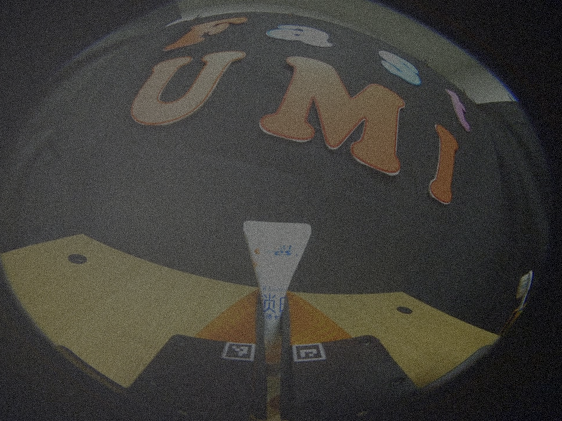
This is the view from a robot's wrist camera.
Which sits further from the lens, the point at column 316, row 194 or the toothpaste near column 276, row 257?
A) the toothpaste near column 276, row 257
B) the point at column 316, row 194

B

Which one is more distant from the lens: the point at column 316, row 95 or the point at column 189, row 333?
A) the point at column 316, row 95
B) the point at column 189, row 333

A

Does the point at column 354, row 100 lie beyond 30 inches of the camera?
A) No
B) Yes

A

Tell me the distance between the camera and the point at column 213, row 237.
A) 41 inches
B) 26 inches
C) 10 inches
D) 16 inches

D

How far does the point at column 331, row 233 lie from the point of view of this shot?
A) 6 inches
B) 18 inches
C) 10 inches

B

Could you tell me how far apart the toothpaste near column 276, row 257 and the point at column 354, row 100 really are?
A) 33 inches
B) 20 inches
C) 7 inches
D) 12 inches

B

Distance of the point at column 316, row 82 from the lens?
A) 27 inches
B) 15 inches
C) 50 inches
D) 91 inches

B

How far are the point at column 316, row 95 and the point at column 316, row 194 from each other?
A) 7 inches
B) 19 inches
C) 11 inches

C

